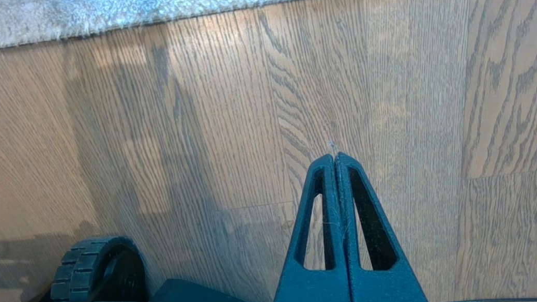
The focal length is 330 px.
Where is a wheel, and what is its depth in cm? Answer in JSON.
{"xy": [101, 274], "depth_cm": 44.9}
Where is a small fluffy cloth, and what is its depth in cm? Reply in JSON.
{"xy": [22, 17], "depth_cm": 38.6}
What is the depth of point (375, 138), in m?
0.462
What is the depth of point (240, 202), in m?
0.509
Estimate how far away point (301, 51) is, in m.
0.417
